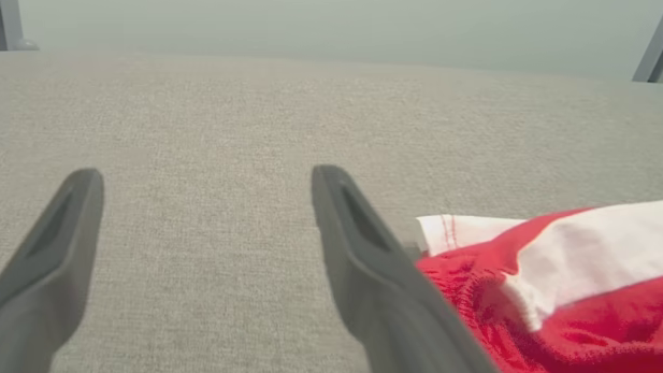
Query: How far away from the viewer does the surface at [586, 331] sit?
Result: approximately 22.7 cm
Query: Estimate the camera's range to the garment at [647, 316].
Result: approximately 23.3 cm
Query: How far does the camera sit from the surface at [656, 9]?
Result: approximately 88.5 cm
